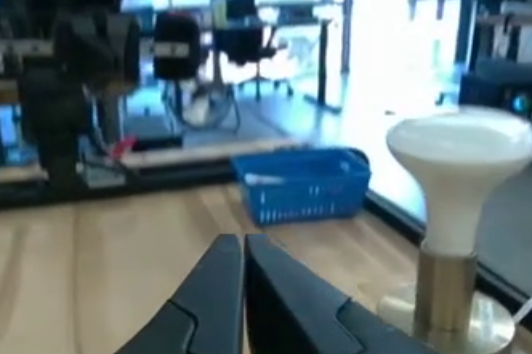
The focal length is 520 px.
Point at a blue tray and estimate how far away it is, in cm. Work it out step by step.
Location: (305, 185)
Edge pixels: (242, 191), (369, 178)
Apparent size = √((369 − 242)² + (191 − 178)²) = 128 px
Actual size ≈ 14.8 cm
Distance = focal length × actual size ÷ apparent size = 520 × 14.8 ÷ 128 = 60.1 cm
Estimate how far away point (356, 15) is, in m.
4.679
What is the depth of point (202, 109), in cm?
390.6
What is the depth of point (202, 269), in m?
0.086
